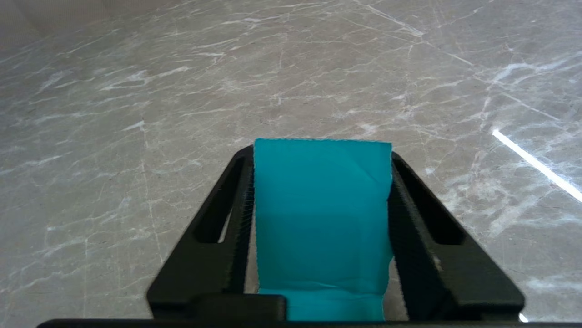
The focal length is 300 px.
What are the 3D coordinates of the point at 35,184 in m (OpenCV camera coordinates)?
(-0.162, 0.011, 0.182)

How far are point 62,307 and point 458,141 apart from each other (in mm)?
213

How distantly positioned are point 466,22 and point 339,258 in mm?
254

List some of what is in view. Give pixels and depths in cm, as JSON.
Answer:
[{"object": "counter", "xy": [536, 164], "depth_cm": 14.8}]

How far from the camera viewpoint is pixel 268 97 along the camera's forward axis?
214mm

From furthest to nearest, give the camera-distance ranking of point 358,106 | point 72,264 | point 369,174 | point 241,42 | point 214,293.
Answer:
point 241,42 > point 358,106 > point 72,264 > point 369,174 > point 214,293

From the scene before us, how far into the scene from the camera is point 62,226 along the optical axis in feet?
0.516

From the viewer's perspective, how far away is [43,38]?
332 mm

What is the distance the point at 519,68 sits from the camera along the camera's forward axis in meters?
0.202

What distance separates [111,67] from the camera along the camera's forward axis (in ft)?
0.906

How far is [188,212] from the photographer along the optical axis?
154 mm

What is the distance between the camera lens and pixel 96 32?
0.339 meters

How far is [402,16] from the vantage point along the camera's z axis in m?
0.276

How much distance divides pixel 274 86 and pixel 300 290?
157 millimetres

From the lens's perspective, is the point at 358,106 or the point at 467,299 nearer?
the point at 467,299

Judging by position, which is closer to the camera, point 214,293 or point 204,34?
point 214,293

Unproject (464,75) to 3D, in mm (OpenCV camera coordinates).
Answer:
(119, -63, 204)

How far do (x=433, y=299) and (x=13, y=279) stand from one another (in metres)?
0.184
